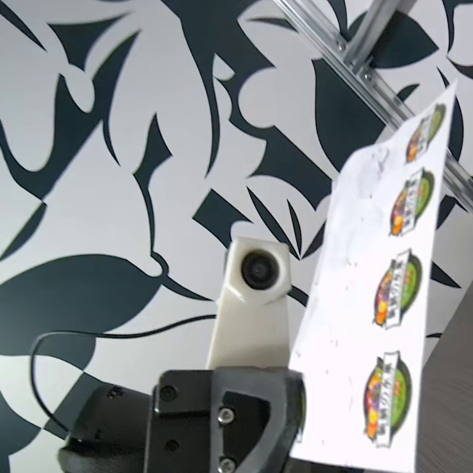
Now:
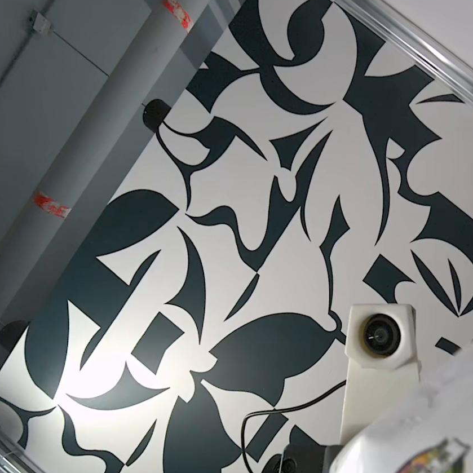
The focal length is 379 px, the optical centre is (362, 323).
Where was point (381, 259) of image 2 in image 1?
[213, 194]
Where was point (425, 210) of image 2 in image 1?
[260, 143]
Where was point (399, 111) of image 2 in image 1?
[225, 25]
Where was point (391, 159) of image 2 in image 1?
[219, 80]
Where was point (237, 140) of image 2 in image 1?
out of view
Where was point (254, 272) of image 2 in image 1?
[38, 200]
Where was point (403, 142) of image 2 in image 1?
[233, 62]
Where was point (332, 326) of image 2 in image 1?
[157, 270]
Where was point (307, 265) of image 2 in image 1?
[117, 196]
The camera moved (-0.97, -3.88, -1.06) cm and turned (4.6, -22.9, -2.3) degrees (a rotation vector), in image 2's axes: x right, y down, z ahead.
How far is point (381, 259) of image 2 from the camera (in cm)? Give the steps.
Match in image 1: (213, 194)
Lens distortion: small, but non-square pixels can throw off triangulation
Depth ≈ 68.3 cm
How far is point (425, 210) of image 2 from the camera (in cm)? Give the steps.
Match in image 1: (260, 143)
Lens distortion: small, but non-square pixels can throw off triangulation
Depth ≈ 67.9 cm
